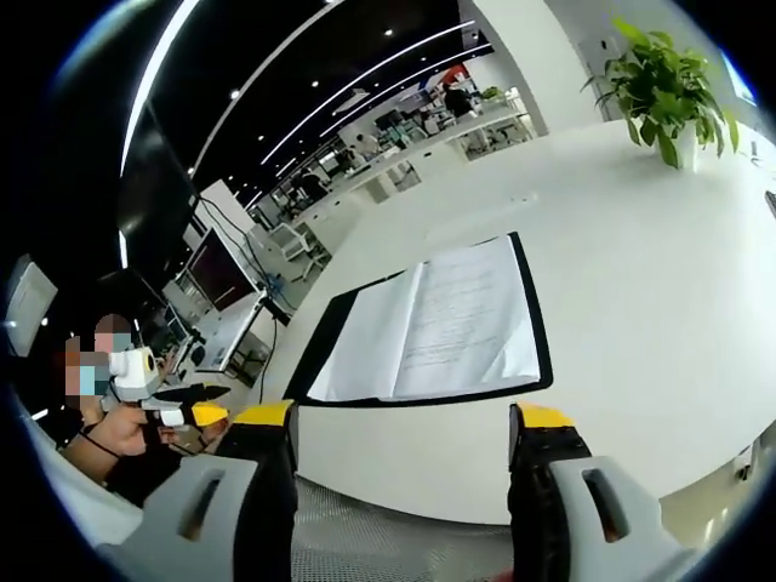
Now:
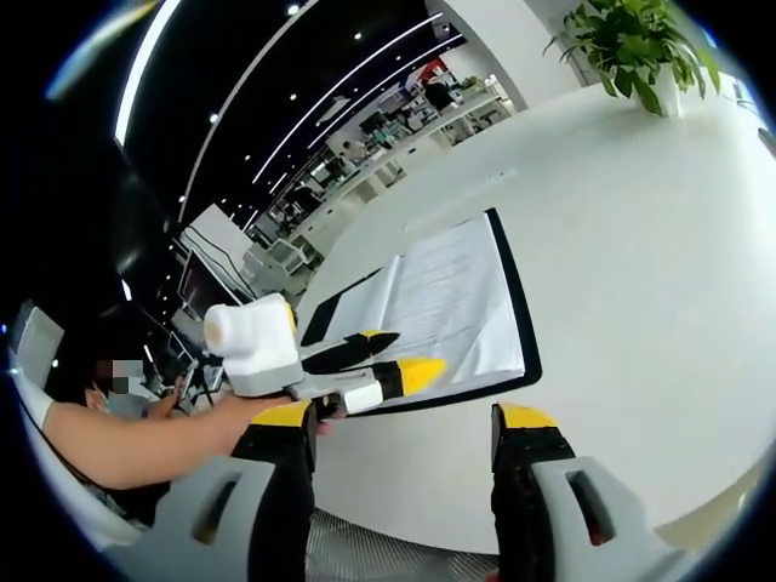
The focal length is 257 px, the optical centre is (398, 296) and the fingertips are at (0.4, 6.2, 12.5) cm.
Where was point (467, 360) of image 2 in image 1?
[494, 365]
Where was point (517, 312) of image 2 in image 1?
[535, 328]
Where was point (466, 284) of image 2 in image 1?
[491, 299]
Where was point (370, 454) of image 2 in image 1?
[390, 440]
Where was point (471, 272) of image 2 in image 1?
[496, 289]
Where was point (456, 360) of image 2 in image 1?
[484, 364]
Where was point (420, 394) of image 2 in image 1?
[449, 390]
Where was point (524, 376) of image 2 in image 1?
[539, 381]
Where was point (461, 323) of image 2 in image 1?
[487, 333]
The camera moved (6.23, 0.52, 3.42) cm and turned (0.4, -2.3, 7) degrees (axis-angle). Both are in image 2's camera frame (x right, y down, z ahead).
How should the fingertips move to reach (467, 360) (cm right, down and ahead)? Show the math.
In image 1: (494, 365)
Lens distortion: too large to triangulate
Estimated depth ~ 22.8 cm
Right of the camera ~ 6.5 cm
Down from the camera ~ 6.0 cm
From the fingertips = (right, down, depth) - fingertips = (6.5, 6.0, 22.8) - (0.4, 6.2, 12.5) = (6.1, -0.2, 10.3) cm
Between the fingers? no
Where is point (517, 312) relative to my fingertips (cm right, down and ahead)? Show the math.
In image 1: (535, 328)
Lens distortion: too large to triangulate
Estimated depth ~ 23.6 cm
Right of the camera ~ 11.8 cm
Down from the camera ~ 1.6 cm
From the fingertips = (right, down, depth) - fingertips = (11.8, 1.6, 23.6) - (0.4, 6.2, 12.5) = (11.4, -4.6, 11.1) cm
Between the fingers? no
